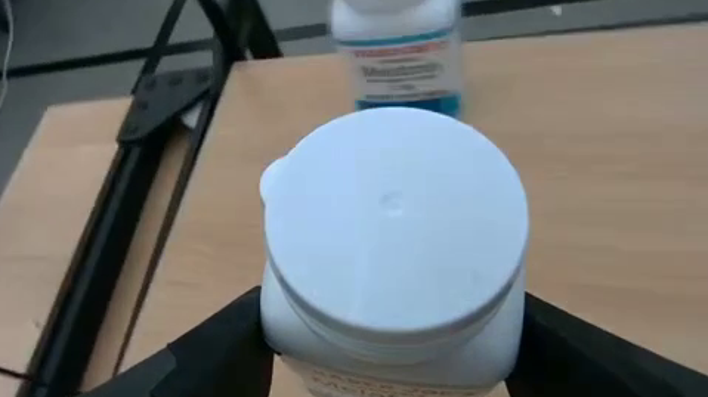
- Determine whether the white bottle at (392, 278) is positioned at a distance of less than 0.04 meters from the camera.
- no
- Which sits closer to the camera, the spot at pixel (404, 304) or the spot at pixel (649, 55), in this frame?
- the spot at pixel (404, 304)
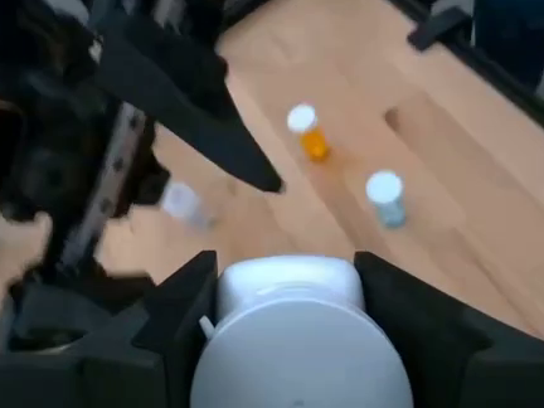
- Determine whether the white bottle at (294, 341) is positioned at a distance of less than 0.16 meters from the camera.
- yes
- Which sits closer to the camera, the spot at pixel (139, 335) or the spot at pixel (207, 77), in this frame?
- the spot at pixel (139, 335)
